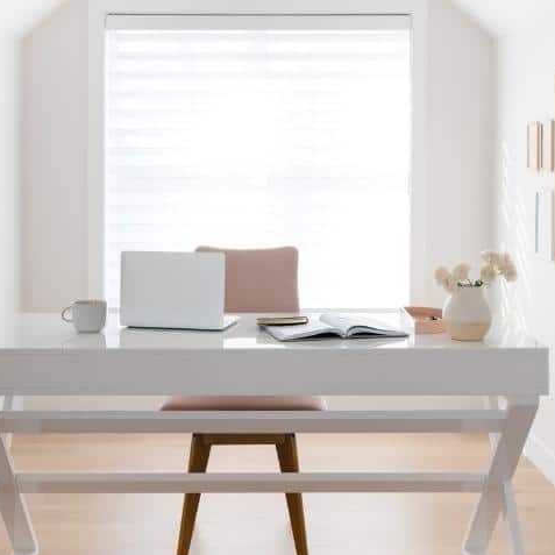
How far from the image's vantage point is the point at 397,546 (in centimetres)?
340

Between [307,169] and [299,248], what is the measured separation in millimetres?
401

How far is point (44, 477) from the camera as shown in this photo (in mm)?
2902

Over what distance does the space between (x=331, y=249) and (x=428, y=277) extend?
0.51 metres

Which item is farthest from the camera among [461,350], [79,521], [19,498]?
[79,521]

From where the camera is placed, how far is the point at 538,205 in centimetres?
444

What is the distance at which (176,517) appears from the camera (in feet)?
12.1

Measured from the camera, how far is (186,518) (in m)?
3.22

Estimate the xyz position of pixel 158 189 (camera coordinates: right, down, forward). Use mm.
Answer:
(-598, -446, 5284)

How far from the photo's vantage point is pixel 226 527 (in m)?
3.58

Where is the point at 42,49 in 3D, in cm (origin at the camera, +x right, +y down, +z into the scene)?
(-116, -112, 517)

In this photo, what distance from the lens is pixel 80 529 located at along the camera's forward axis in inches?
139

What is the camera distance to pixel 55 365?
2.51 meters

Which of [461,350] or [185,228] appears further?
[185,228]

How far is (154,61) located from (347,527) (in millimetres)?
2686

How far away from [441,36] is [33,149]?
209cm

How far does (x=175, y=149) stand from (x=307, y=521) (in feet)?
7.54

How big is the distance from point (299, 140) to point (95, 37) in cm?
113

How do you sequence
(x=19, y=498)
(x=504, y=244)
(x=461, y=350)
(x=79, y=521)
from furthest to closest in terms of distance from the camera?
(x=504, y=244) > (x=79, y=521) > (x=19, y=498) > (x=461, y=350)

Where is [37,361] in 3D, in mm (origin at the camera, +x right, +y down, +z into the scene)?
(-577, 201, 2506)

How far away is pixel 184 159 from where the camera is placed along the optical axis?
5.28 m

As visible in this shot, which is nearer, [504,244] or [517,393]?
[517,393]

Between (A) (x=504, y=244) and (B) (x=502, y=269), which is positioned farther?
(A) (x=504, y=244)
